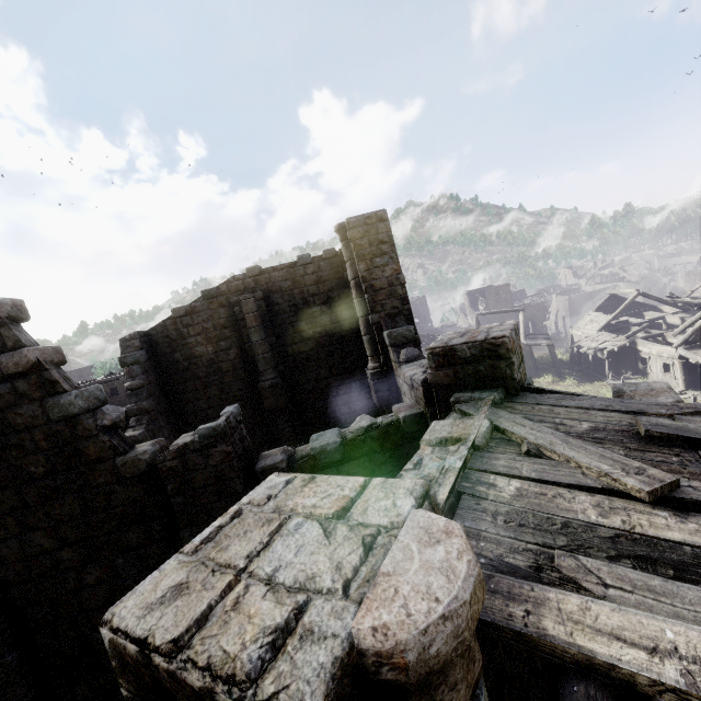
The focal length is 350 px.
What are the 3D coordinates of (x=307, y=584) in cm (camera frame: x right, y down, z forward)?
(-19, 104, 156)

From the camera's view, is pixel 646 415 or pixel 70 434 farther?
pixel 70 434

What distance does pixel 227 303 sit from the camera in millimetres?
15500

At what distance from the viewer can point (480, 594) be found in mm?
1423

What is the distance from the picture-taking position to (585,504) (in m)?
2.92

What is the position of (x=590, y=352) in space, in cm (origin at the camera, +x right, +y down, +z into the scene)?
(2251, 15, 3281)

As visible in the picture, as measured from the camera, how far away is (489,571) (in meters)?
2.37

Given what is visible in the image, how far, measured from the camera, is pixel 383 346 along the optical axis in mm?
11156

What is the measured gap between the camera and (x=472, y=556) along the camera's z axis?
1501 millimetres

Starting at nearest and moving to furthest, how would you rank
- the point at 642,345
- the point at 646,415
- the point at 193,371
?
1. the point at 646,415
2. the point at 193,371
3. the point at 642,345

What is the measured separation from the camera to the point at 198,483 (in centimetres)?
640

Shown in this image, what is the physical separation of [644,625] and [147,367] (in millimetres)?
16213

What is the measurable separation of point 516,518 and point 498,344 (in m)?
2.92

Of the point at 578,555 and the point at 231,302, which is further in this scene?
the point at 231,302

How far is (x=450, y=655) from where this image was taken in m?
1.26

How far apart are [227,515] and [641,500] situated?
327 centimetres

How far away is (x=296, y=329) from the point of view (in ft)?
52.2

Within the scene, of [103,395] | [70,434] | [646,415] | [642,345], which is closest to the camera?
[646,415]

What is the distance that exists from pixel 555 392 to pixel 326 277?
39.2 feet

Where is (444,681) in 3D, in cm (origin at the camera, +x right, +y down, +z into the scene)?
(36, 129, 136)

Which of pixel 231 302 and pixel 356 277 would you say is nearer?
pixel 356 277

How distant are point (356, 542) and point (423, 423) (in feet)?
17.7

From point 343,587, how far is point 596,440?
3.68 meters
